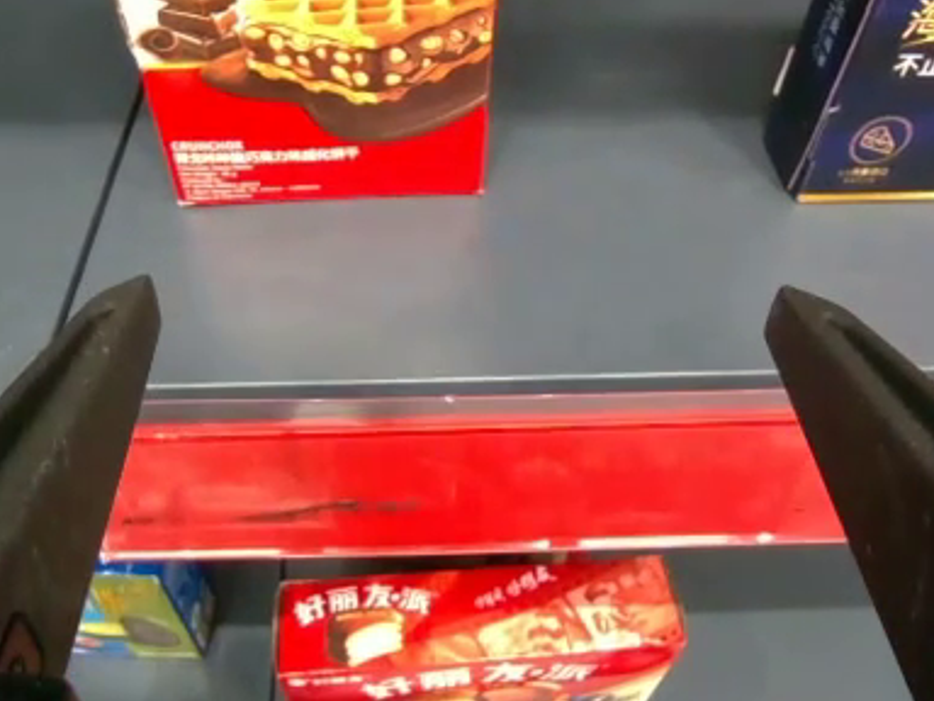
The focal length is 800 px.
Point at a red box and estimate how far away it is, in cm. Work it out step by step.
Position in the image: (509, 638)
Opposite edges: (277, 659), (682, 628)
Size in pixels = √((682 − 277)² + (659 − 628)²) = 406 px
Actual size ≈ 23.8 cm
Distance = focal length × actual size ÷ size in pixels = 800 × 23.8 ÷ 406 = 46.9 cm
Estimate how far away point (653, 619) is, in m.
0.471
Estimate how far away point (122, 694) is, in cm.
54.9
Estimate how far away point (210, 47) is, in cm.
21.4
